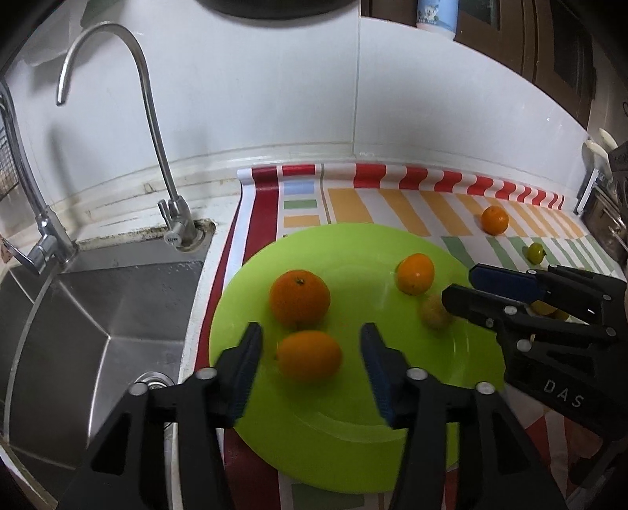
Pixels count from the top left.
Q: I want the one farther from the camera, the orange at (309,355) or the point at (321,193). Use a full sentence.
A: Of the orange at (309,355) and the point at (321,193), the one with the larger depth is the point at (321,193).
Q: I want the one farther from the camera, the green plate at (353,440) or the point at (353,360). Use a full sentence.
A: Of the green plate at (353,440) and the point at (353,360), the one with the larger depth is the point at (353,360).
Q: I want the one farther from the camera, the point at (438,244) or the point at (168,377). Use a full sentence.
A: Of the point at (438,244) and the point at (168,377), the one with the larger depth is the point at (168,377).
Q: I want the one farther from the camera, the point at (329,349) or the point at (210,294). Use a full sentence.
A: Of the point at (329,349) and the point at (210,294), the one with the larger depth is the point at (210,294).
Q: Report the point-to-point distance between the orange at (309,355) and the point at (168,377). Use a full sentence.
A: The straight-line distance between the orange at (309,355) and the point at (168,377) is 35.8cm.
